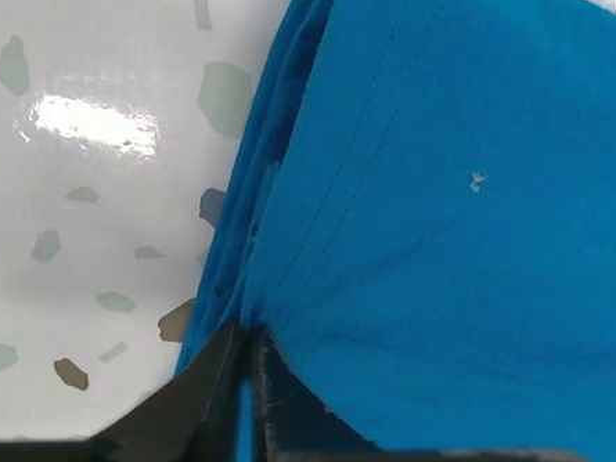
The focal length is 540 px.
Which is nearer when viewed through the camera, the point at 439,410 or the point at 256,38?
the point at 256,38

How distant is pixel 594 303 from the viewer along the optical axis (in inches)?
6.73

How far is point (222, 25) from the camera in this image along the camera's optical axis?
13.2 cm

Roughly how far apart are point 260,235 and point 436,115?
5.5cm

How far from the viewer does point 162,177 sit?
5.74 inches

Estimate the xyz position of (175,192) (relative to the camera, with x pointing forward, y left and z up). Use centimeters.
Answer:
(14.8, 3.7, 1.0)

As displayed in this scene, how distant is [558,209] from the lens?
0.157 m

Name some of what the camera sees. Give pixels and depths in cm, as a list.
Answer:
- blue cloth (474,188): 15.2 cm

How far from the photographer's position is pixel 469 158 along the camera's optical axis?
148 mm

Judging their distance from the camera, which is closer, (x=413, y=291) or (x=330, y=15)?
(x=330, y=15)

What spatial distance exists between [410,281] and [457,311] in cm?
1.9

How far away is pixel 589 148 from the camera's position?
0.148 m

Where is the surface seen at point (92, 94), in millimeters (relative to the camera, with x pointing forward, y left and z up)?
(135, 55, 35)

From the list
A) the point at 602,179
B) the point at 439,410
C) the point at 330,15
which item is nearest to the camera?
the point at 330,15

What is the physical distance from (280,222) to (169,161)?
34 millimetres

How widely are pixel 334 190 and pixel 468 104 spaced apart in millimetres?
40

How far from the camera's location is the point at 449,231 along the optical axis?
155 millimetres

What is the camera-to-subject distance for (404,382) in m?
0.177
